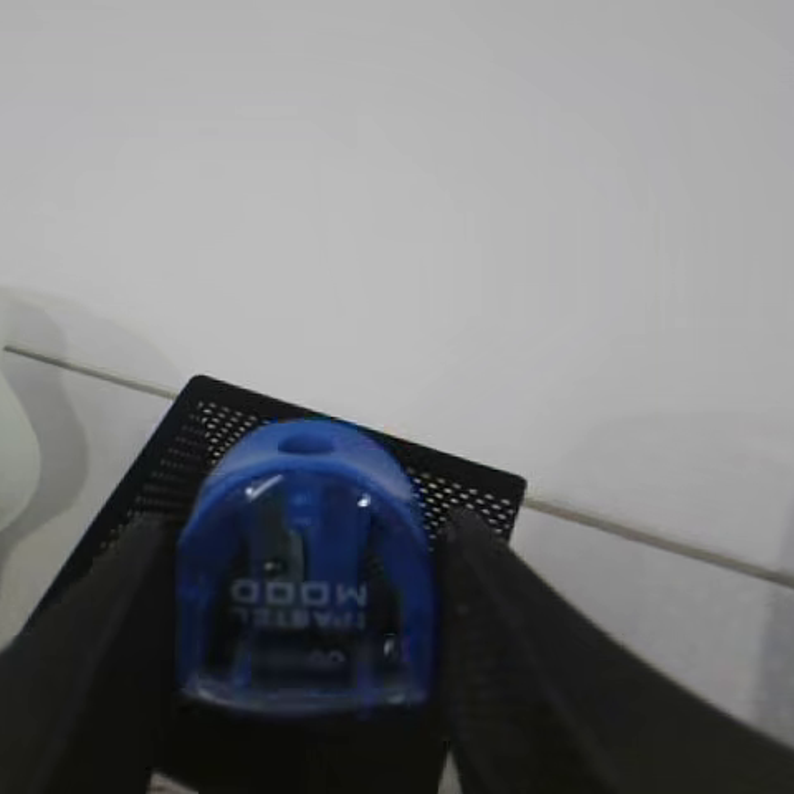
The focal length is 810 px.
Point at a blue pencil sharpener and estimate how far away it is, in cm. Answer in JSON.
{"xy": [305, 571], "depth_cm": 10.5}
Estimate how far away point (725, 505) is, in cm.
26.7
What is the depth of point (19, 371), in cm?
32.1
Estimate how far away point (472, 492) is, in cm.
15.7
